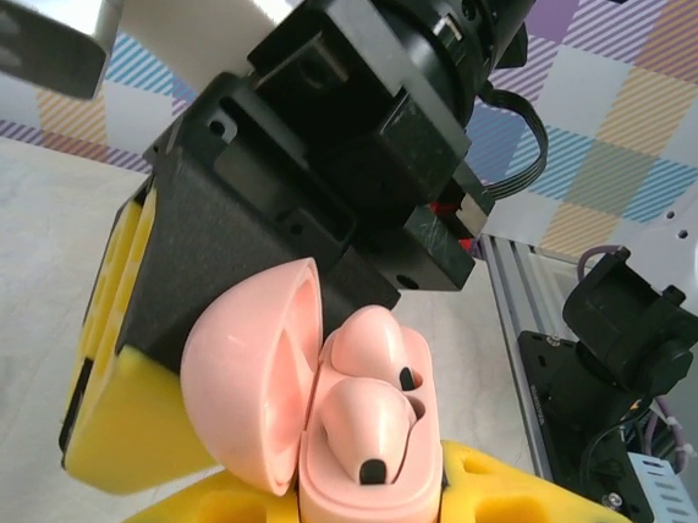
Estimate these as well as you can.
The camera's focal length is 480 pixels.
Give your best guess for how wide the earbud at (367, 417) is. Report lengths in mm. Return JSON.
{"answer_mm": 13}
